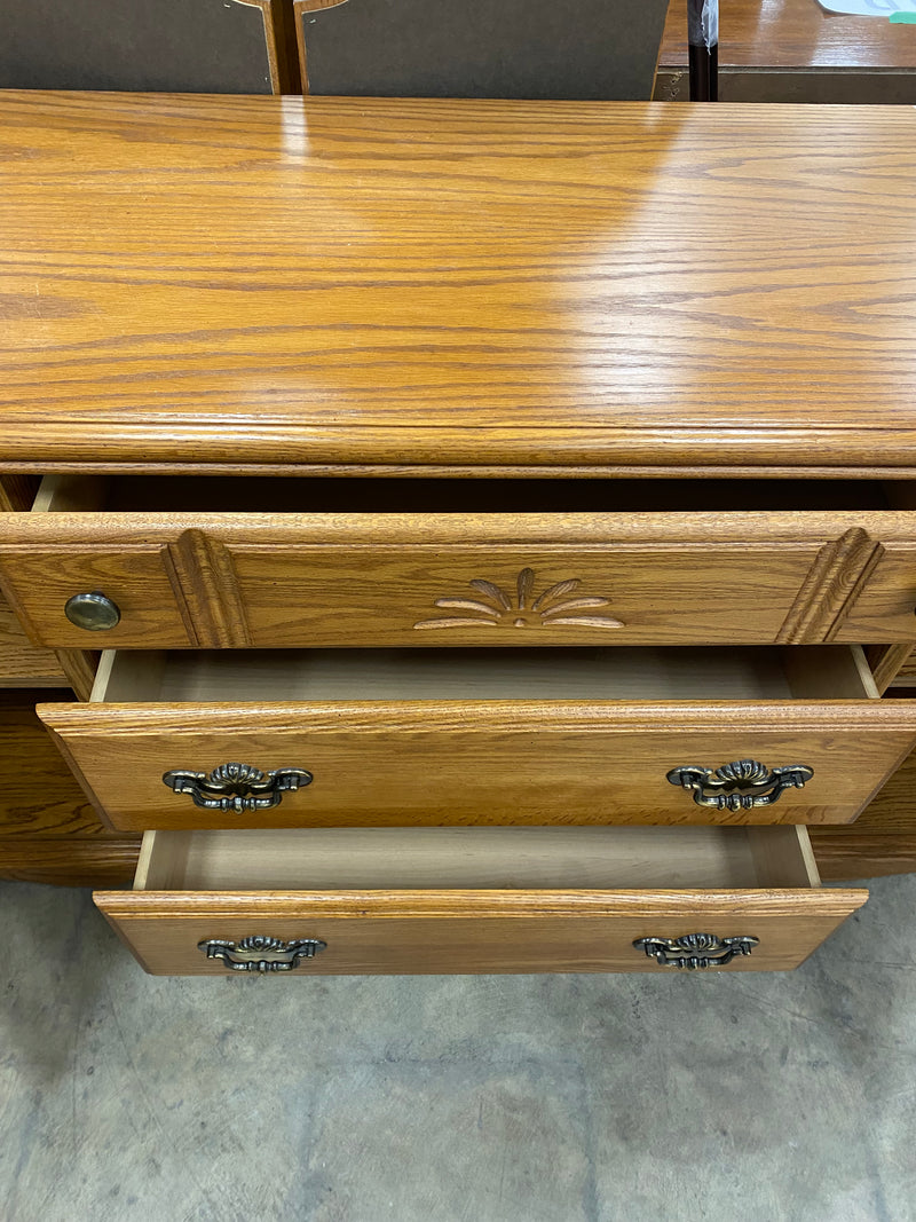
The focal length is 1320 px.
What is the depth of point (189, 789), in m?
1.060
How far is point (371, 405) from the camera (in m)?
0.921
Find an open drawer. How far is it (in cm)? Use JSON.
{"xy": [474, 900], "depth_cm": 109.3}
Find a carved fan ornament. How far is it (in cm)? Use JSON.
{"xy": [522, 607], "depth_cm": 99.5}
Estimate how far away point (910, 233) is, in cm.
105.8
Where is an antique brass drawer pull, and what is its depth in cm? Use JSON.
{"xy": [237, 786], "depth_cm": 107.0}
